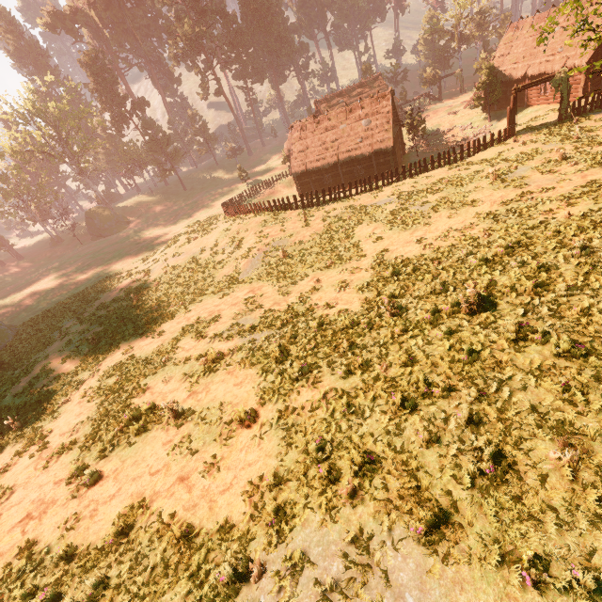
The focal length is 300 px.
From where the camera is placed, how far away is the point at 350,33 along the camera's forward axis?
77.4 m

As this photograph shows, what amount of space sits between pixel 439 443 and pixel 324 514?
2.72 metres

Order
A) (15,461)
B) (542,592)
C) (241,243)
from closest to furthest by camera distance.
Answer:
(542,592) < (15,461) < (241,243)

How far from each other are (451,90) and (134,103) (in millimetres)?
60747

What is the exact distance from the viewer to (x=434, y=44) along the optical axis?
66.2 metres

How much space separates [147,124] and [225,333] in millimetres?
57917

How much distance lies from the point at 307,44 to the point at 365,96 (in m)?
32.5

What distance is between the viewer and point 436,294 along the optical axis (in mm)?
11320

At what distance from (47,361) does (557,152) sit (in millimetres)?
36150

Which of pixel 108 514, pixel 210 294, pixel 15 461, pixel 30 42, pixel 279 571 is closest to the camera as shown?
pixel 279 571

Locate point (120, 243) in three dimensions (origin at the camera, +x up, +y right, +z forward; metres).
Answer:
(8.78, -27.34, 45.69)

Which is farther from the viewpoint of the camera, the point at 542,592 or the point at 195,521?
the point at 195,521

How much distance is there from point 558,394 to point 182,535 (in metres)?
8.76

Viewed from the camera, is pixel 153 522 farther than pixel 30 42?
No

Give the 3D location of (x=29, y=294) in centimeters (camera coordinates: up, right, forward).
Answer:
(75, -3350, 3716)

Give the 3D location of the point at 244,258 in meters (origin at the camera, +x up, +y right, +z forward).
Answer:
(3.23, -4.30, 22.72)

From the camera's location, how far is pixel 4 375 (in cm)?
2164

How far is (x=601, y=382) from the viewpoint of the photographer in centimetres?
571

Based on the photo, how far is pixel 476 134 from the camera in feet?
116

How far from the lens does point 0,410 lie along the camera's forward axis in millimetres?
16641

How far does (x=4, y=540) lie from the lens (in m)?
9.16

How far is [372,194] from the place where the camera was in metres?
25.7

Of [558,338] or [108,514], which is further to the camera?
[108,514]
